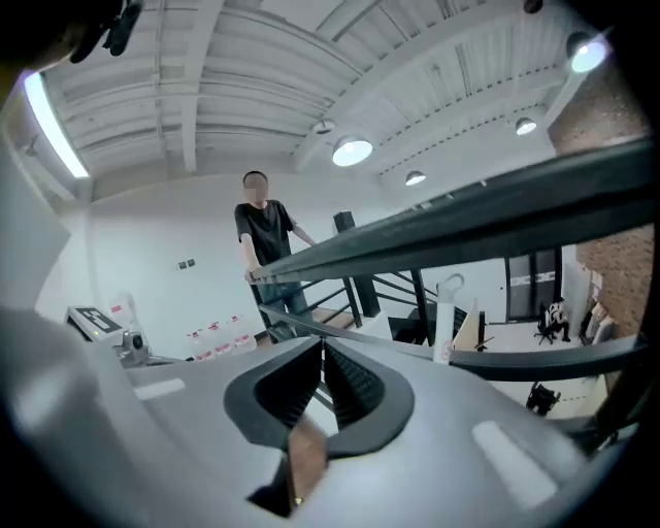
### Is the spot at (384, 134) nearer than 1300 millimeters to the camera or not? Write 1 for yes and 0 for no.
0

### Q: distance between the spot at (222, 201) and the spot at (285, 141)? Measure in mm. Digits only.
1523

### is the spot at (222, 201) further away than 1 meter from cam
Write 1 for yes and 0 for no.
1

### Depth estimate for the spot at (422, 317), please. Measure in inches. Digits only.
106.4

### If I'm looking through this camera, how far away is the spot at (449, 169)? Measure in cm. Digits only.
346.1

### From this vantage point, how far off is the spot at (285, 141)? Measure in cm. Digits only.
235.3

